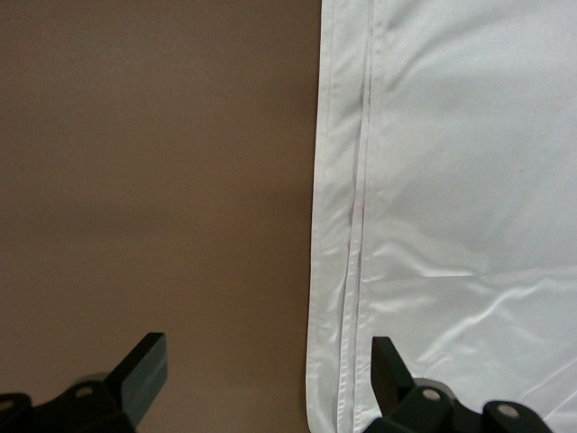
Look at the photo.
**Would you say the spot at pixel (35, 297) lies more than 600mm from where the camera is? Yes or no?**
No.

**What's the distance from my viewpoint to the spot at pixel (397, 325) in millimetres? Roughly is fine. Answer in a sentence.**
The spot at pixel (397, 325) has a depth from the camera of 422mm.

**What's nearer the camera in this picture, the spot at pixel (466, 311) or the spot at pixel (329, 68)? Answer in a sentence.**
Of the spot at pixel (466, 311) and the spot at pixel (329, 68), the one in front from the camera's view is the spot at pixel (329, 68).

